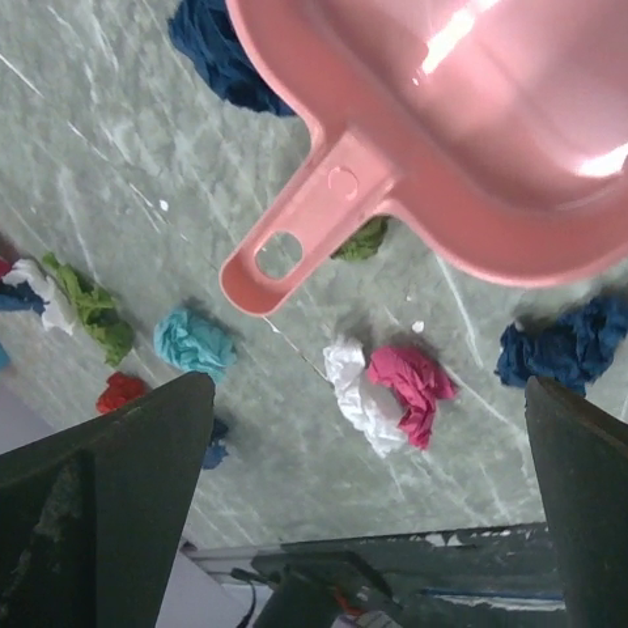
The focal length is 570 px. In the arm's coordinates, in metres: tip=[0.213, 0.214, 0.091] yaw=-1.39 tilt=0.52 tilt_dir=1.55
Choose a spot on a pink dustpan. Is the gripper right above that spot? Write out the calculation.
Pink dustpan: at (542, 124)
Where the gripper would land: (459, 257)
Error right in the picture ≈ 0.012 m
Error up in the picture ≈ 0.039 m
Picture right, in the arm's axes = (cos(yaw), sin(yaw)) = (cos(-1.39), sin(-1.39)) = (0.180, -0.984)
Picture up, in the arm's axes = (-sin(yaw), cos(yaw)) = (0.984, 0.180)
Move = error right × picture right + error up × picture up = 0.012 × (0.180, -0.984) + 0.039 × (0.984, 0.180) = (0.041, -0.005) m
Goal = tip + move = (0.213, 0.214) + (0.041, -0.005) = (0.254, 0.209) m
Length of the move = √(0.041² + (-0.005)²) = 0.041 m
Lined up (within 0.02 m)? 0.041 ≥ 0.02, so no
